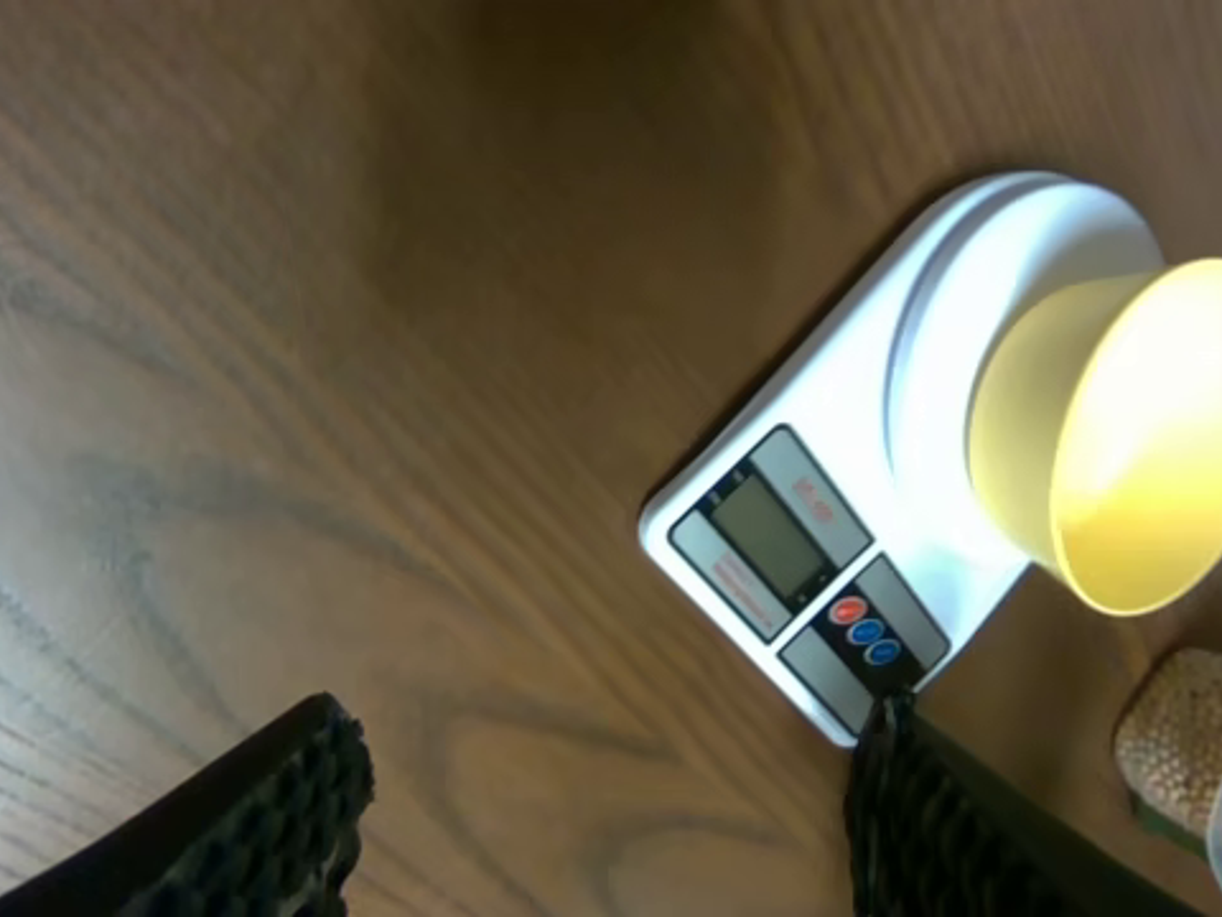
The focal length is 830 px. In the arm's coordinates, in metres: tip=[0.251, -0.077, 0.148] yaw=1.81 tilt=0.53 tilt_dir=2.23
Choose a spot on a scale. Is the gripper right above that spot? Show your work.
Scale: pixel (821, 533)
Going straight down, the gripper lands at: (346, 452)
Offset right in the image ≈ 0.154 m
Offset up in the image ≈ -0.040 m
Image right, in the arm's axes = (cos(yaw), sin(yaw)) = (cos(1.81), sin(1.81)) = (-0.237, 0.972)
Image up, in the arm's axes = (-sin(yaw), cos(yaw)) = (-0.972, -0.237)
Move = offset right · image right + offset up · image up = 0.154 · (-0.237, 0.972) + (-0.040) · (-0.972, -0.237) = (0.002, 0.159) m
Target = tip + move = (0.251, -0.077) + (0.002, 0.159) = (0.253, 0.082) m
Distance to move = √(0.002² + 0.159²) = 0.159 m
Lined up (within 0.02 m)? 0.159 ≥ 0.02, so no
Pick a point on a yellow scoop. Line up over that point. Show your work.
Yellow scoop: pixel (1131, 390)
Going straight down, the gripper lands at: (346, 452)
Offset right in the image ≈ 0.270 m
Offset up in the image ≈ 0.008 m
Image right, in the arm's axes = (cos(yaw), sin(yaw)) = (cos(1.81), sin(1.81)) = (-0.237, 0.972)
Image up, in the arm's axes = (-sin(yaw), cos(yaw)) = (-0.972, -0.237)
Move = offset right · image right + offset up · image up = 0.270 · (-0.237, 0.972) + 0.008 · (-0.972, -0.237) = (-0.072, 0.261) m
Target = tip + move = (0.251, -0.077) + (-0.072, 0.261) = (0.179, 0.184) m
Distance to move = √((-0.072)² + 0.261²) = 0.271 m
Lined up before moving (within 0.02 m)? 0.271 ≥ 0.02, so no
